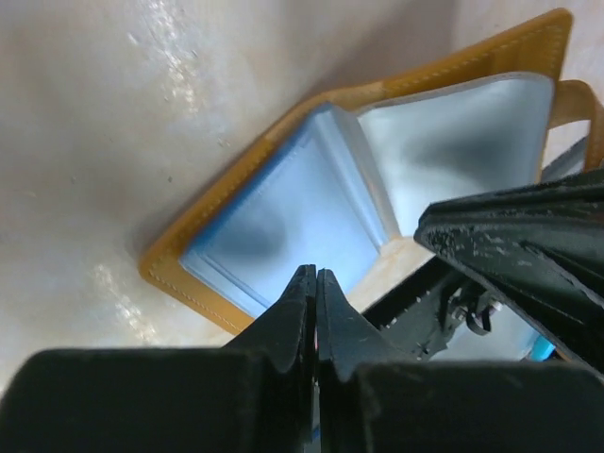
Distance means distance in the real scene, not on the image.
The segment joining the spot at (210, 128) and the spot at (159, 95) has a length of 1.8 centimeters.
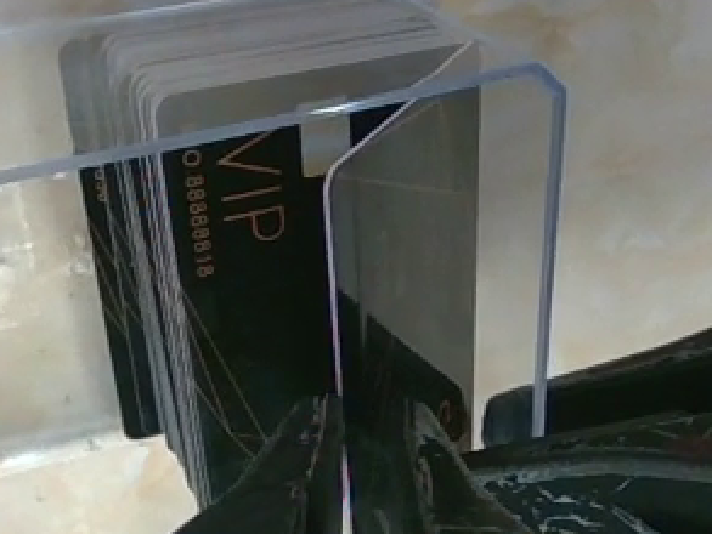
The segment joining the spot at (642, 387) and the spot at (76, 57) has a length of 11.6 centimeters.
